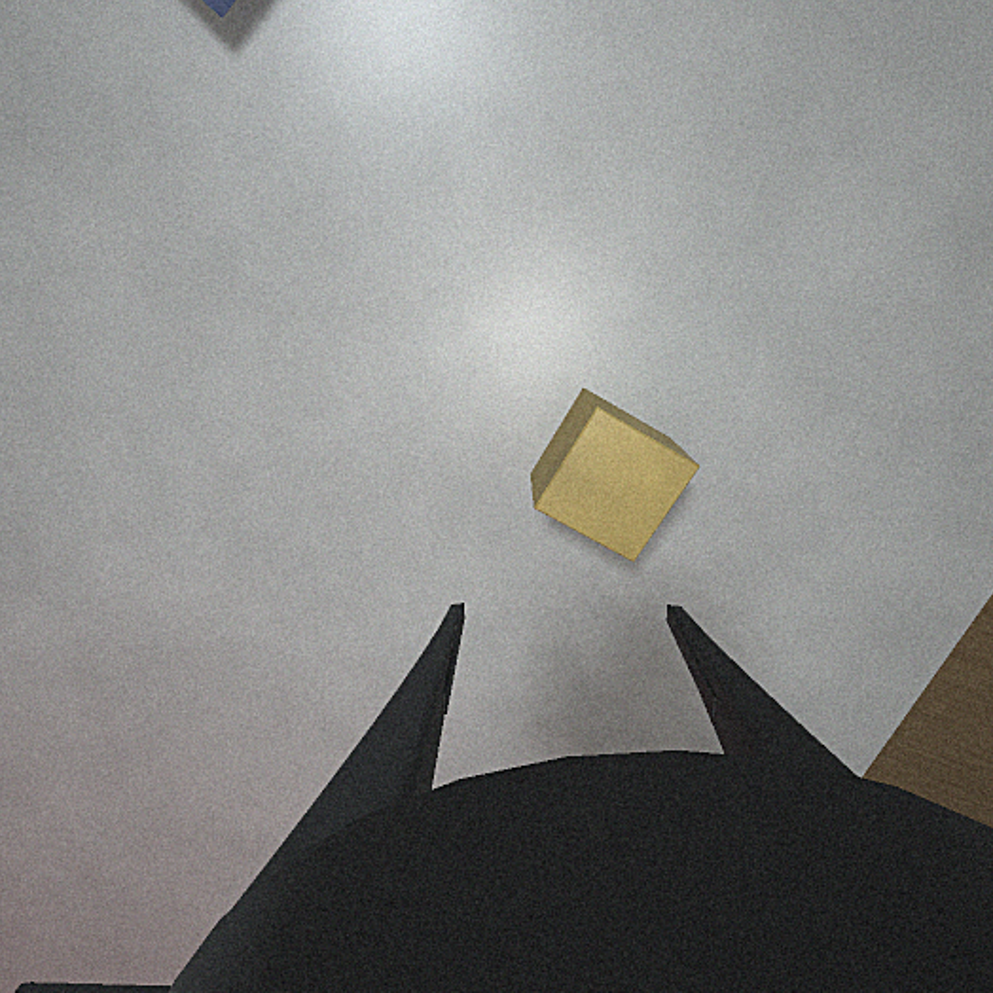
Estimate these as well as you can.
Which direction, up or down in its own view, must the hand go to point right at pixel [791, 252]?
Answer:
up
Operator question: is pixel [277, 556] to the gripper's left in this view?
Answer:
yes
Closer to the TCP: the cube at [609, 476] or pixel [277, 357]?
Answer:
the cube at [609, 476]
In which lateral direction, left or right, does pixel [791, 252] sit relative to the gripper?
Answer:
right
what is distance of pixel [277, 556] to the camera
Answer:
29.8 cm
Robot, how far forward along the tool axis is pixel [791, 252] from your fingertips?
Answer:
14.2 cm
